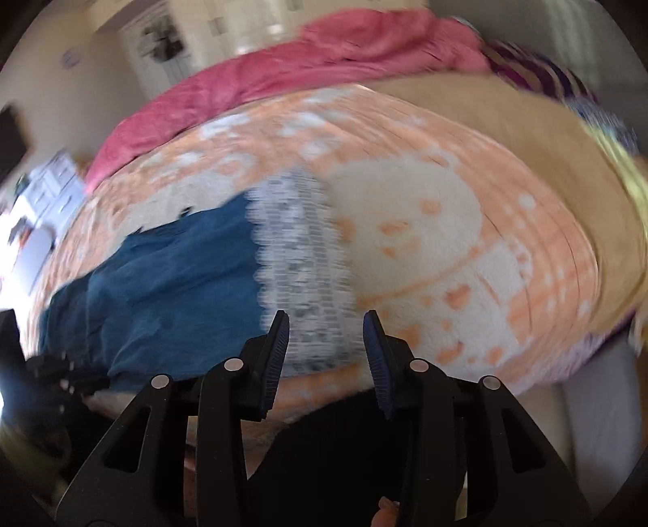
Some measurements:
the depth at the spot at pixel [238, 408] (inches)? 2.4 inches
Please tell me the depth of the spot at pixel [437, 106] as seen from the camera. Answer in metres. 0.390 metres
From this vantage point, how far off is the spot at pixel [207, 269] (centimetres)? 22.2 centimetres
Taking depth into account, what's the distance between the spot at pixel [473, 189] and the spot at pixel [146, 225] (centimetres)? 47.7 centimetres
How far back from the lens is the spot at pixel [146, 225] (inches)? 13.6 inches
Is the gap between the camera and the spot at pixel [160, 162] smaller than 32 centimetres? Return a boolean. False
